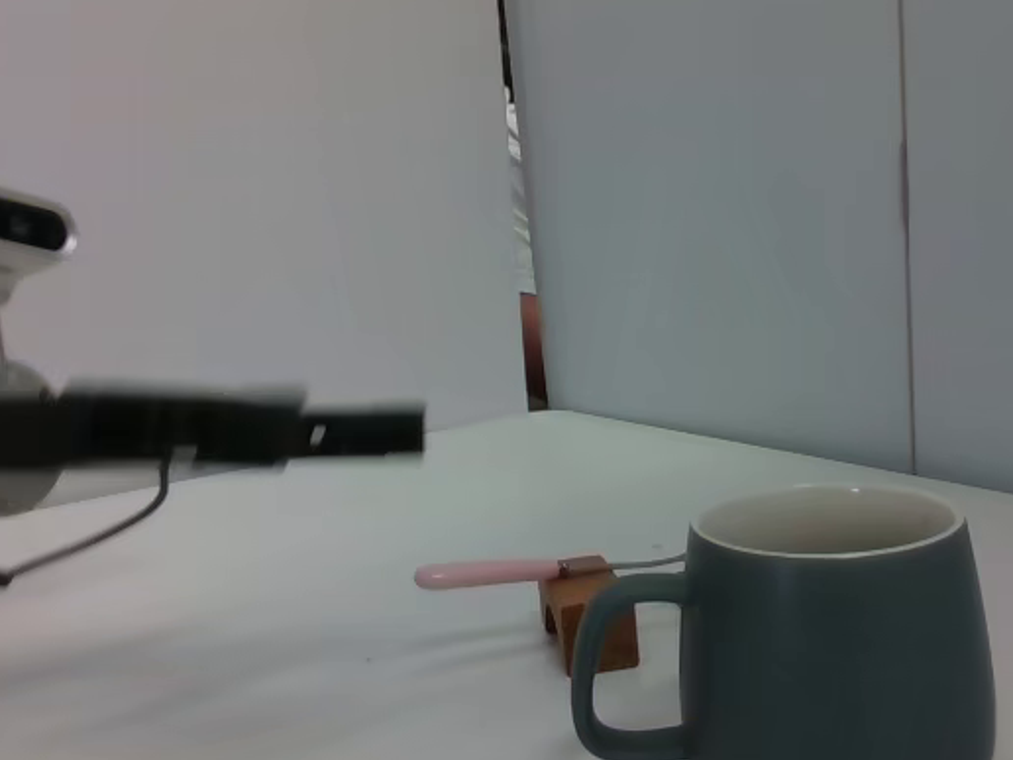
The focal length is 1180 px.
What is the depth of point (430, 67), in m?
0.94
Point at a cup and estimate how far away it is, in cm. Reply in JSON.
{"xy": [837, 731], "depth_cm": 32.0}
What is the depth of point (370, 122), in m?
0.92
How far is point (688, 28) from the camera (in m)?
0.82
